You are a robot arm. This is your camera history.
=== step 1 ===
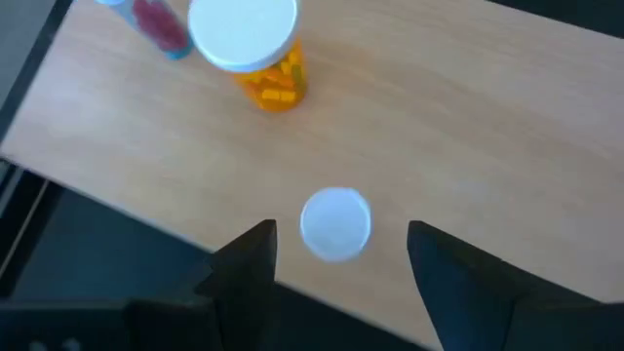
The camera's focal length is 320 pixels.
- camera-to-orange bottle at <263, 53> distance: 12.4 centimetres.
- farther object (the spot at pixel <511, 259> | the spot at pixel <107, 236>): The spot at pixel <107, 236>.
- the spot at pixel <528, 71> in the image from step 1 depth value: 18.0 centimetres.
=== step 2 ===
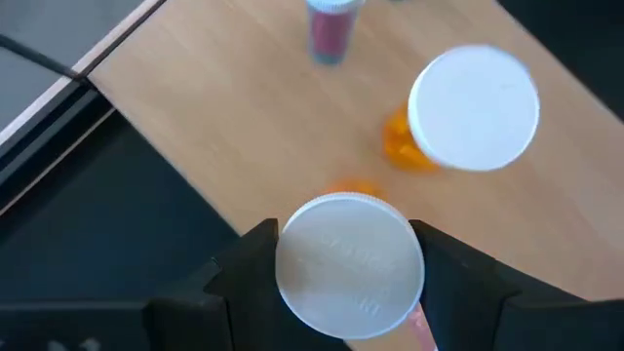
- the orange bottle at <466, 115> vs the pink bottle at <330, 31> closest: The orange bottle.
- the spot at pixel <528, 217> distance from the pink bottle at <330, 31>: 14.8 centimetres.
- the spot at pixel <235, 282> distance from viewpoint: 6.5 centimetres.
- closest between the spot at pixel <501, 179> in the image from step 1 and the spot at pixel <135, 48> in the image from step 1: The spot at pixel <501, 179> in the image from step 1.
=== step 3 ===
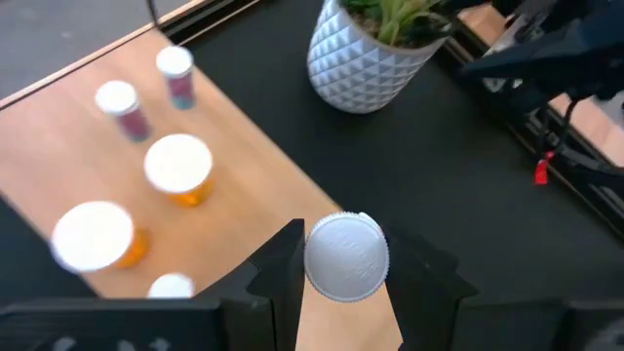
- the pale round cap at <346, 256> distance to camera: 9.3 centimetres.
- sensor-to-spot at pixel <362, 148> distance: 41.0 centimetres.
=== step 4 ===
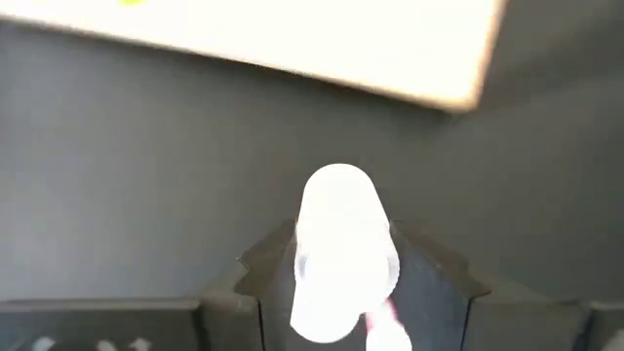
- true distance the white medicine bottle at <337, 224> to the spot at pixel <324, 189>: 3.1 centimetres.
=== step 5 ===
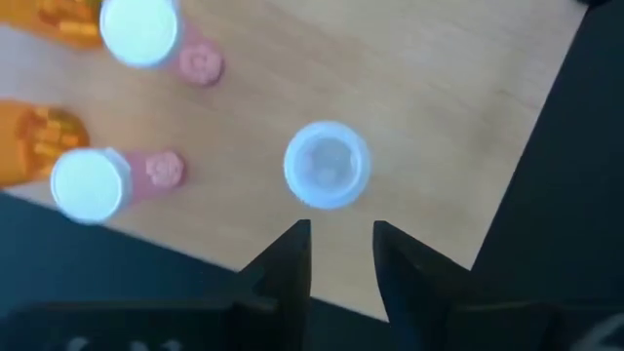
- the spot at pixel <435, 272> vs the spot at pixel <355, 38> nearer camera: The spot at pixel <435, 272>.
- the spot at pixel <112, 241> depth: 19.2 centimetres.
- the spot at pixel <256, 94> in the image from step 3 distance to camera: 39.3 centimetres.
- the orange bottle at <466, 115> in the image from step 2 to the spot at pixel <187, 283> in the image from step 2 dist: 10.3 centimetres.
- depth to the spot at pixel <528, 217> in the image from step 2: 17.8 centimetres.
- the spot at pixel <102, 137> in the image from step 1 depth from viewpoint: 20.3 centimetres.
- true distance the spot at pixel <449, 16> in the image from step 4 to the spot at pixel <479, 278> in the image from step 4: 19.6 centimetres.
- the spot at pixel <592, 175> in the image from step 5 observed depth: 18.5 centimetres.
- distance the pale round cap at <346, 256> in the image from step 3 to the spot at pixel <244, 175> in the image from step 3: 23.1 centimetres.
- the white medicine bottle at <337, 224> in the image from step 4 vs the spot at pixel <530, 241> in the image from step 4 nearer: The white medicine bottle at <337, 224> in the image from step 4.
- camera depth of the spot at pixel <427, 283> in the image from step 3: 7.0 centimetres.
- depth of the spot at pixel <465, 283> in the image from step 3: 6.4 centimetres.
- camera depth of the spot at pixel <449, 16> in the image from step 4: 20.5 centimetres.
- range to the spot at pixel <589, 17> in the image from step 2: 22.7 centimetres.
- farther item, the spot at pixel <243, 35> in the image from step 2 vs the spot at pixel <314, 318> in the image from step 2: The spot at pixel <243, 35> in the image from step 2.
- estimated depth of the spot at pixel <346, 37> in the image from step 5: 16.3 centimetres.
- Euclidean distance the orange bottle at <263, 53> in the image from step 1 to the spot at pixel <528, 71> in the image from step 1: 15.4 centimetres.
